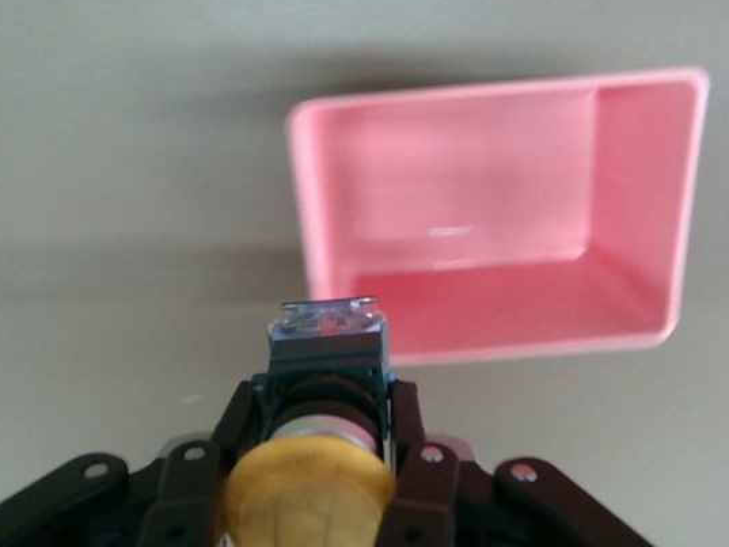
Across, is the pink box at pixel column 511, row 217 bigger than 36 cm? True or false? False
